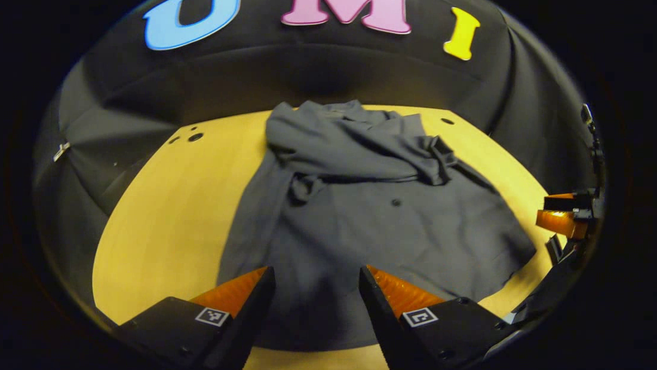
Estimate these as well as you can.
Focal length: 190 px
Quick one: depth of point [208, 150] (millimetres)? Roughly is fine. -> 406
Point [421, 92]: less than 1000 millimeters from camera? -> Yes
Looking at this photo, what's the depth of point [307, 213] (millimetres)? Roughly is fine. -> 260
